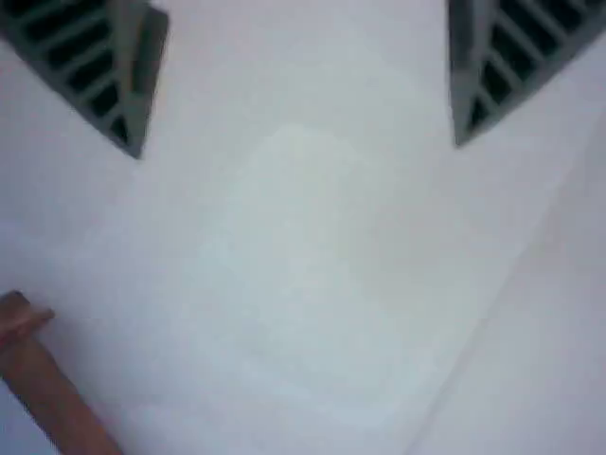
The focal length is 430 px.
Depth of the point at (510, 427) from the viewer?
18.2 centimeters.
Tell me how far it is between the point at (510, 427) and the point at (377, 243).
9.5 centimeters.
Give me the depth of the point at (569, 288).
19.1 centimeters.
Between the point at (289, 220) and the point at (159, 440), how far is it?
10.2 centimeters.
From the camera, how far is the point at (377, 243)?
18.8 centimeters.
